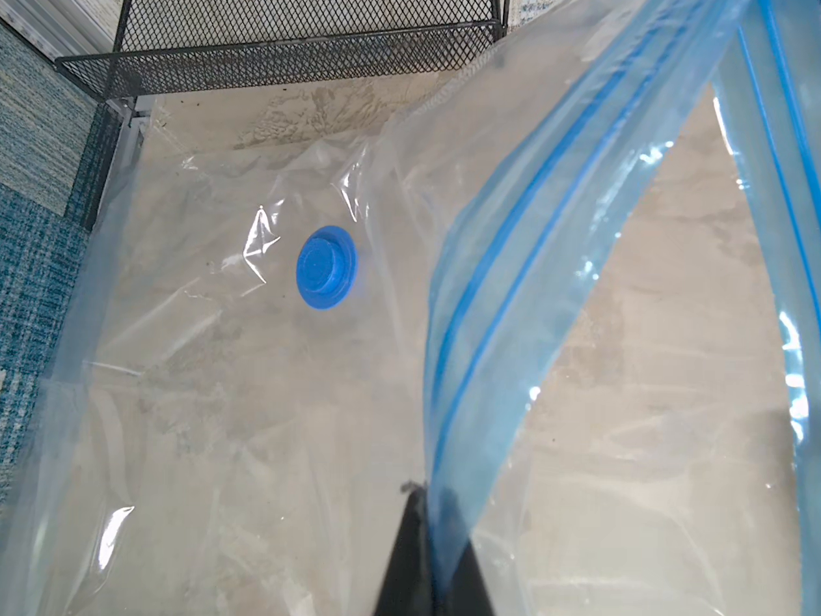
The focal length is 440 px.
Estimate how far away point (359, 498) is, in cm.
30.6
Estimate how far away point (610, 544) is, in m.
0.280
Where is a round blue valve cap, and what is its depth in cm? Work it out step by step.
Position in the image: (326, 264)
Edges: (326, 226), (326, 308)
Size in pixels = 308 - 226 = 82 px
True size ~ 6.3 cm
Depth = focal length * true size / size in pixels = 440 * 6.3 / 82 = 33.8 cm
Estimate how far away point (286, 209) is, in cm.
39.2
